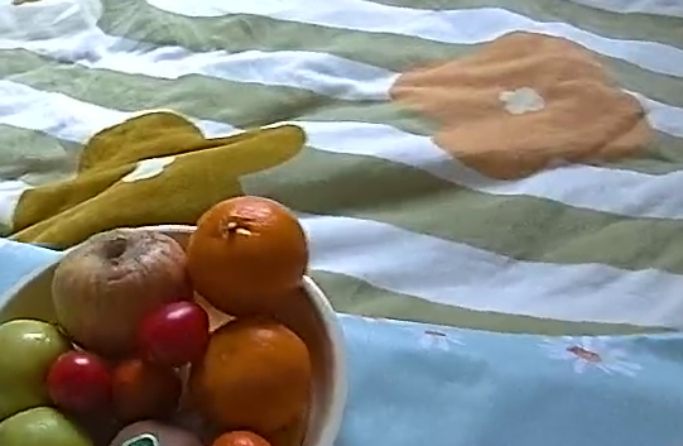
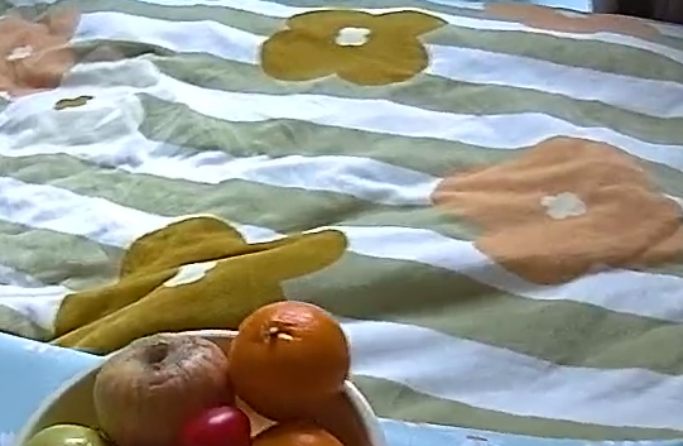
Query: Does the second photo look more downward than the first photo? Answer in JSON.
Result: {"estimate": "no"}
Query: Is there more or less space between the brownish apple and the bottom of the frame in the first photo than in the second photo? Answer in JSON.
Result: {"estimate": "more"}
